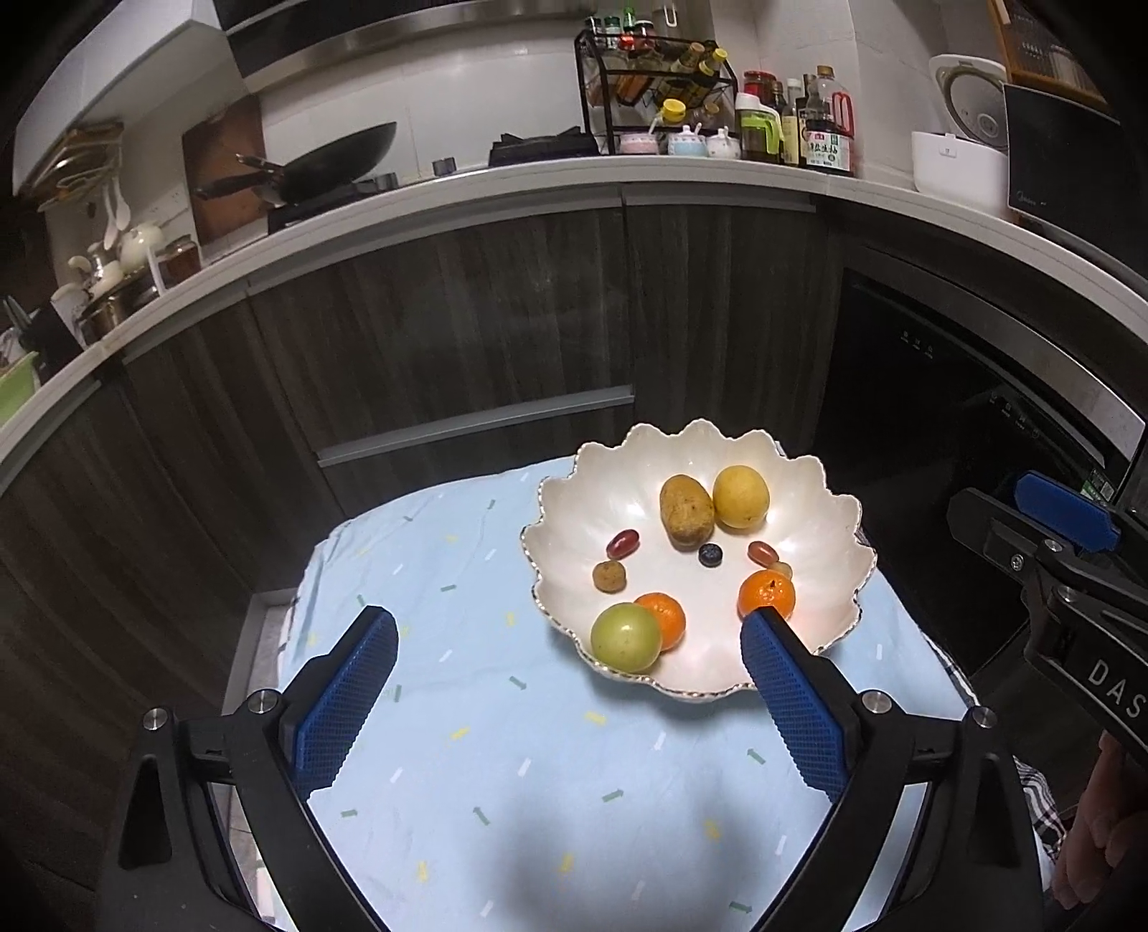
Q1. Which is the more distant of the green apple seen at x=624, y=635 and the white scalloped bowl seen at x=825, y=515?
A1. The white scalloped bowl.

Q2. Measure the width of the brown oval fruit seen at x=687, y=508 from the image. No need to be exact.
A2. About 51 millimetres.

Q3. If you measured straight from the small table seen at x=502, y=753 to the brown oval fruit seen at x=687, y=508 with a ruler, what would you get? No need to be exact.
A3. About 254 millimetres.

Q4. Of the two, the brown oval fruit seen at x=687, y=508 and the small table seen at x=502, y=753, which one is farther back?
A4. The brown oval fruit.

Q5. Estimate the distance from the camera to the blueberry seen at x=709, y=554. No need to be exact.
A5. About 366 millimetres.

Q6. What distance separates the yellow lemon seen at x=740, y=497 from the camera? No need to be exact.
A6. About 369 millimetres.

